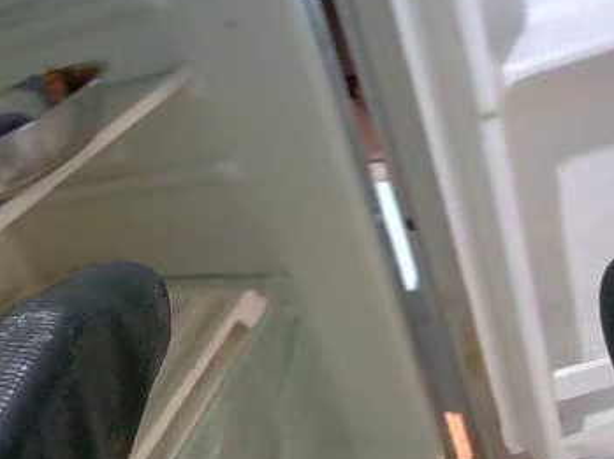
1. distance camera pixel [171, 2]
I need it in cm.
47.2 cm.
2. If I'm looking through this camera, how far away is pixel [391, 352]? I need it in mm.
572 mm.
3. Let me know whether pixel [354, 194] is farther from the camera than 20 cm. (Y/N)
Y.
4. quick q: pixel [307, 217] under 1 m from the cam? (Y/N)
Y.
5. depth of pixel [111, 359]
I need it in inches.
3.2 in.
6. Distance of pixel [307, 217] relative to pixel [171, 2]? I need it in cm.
17.3 cm.
